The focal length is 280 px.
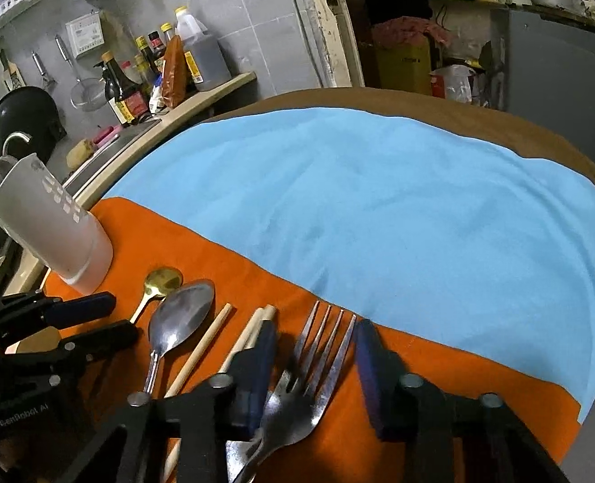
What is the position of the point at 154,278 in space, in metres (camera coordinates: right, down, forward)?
(-0.099, 0.024, 0.172)

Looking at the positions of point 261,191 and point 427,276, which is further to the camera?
point 261,191

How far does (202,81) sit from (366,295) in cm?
67.7

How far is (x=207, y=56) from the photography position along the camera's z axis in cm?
53.4

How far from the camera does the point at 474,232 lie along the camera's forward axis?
0.121m

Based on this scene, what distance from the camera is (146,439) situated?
49 mm

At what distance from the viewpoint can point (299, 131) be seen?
219 millimetres

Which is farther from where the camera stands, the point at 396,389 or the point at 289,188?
the point at 289,188

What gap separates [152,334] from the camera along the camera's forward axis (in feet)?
0.437

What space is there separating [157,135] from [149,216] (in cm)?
34.4

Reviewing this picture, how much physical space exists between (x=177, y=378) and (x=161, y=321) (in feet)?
0.113

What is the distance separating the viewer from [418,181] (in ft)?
0.494

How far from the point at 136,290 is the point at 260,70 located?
619 millimetres

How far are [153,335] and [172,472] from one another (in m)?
0.076

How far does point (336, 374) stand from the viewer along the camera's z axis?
107mm

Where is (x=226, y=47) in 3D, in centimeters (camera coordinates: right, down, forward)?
(-19.2, -50.8, 57.5)

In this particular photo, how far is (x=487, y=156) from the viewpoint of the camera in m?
0.144

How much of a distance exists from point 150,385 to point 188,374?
0.024 meters

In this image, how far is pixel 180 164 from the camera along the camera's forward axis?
0.263 meters

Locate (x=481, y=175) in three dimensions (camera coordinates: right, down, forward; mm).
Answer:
(110, -42, 137)

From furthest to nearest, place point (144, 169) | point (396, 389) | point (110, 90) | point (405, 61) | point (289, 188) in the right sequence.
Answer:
point (405, 61)
point (110, 90)
point (144, 169)
point (289, 188)
point (396, 389)

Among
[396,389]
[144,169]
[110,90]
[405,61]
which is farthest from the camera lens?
[405,61]

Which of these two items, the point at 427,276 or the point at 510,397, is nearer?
the point at 510,397
